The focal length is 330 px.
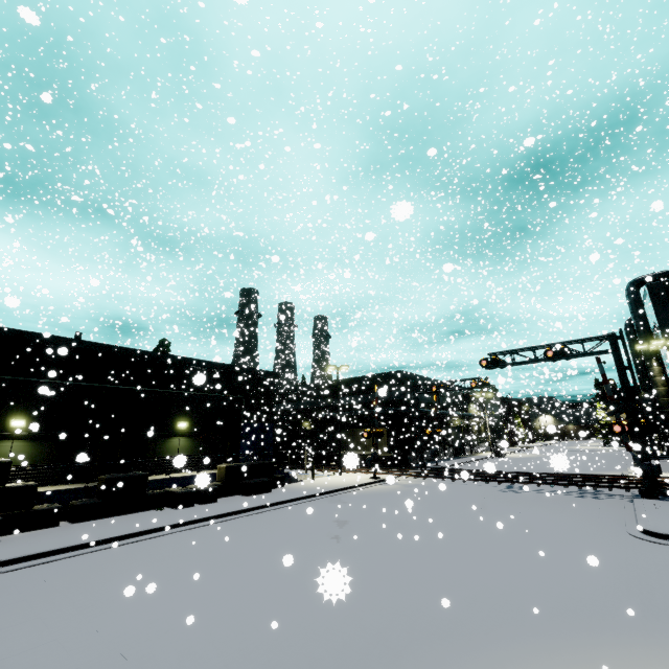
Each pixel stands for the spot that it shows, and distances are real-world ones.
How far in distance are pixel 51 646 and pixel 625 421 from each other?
964 inches

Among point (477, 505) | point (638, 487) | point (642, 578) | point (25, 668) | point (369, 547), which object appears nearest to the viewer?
point (25, 668)

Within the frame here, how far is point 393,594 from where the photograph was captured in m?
8.13

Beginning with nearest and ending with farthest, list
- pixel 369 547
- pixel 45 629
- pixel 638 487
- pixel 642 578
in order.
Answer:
pixel 45 629
pixel 642 578
pixel 369 547
pixel 638 487

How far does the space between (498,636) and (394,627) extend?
6.39ft

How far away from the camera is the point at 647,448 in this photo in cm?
1506

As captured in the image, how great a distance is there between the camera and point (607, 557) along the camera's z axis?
1013 cm

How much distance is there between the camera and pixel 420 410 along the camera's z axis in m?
40.2

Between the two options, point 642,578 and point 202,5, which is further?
point 642,578

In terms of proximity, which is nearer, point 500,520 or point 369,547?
point 369,547

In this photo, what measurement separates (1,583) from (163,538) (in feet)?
15.6

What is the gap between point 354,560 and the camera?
10375mm

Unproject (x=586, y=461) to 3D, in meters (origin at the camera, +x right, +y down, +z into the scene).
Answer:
(30.73, 15.46, 40.72)

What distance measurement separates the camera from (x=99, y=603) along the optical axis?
8.01m

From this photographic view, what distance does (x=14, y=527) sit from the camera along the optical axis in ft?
43.5

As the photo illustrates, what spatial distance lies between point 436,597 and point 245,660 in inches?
178

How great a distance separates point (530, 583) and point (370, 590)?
4.09 metres

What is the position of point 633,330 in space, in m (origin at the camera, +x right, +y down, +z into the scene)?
(34.86, -0.43, 38.94)

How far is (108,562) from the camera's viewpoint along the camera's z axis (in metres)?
10.7

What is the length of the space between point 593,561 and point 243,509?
53.6 ft

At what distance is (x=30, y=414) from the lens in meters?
16.3

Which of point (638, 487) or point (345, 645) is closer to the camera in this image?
point (345, 645)

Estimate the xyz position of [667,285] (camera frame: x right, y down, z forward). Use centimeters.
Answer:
(2704, -395, 2717)
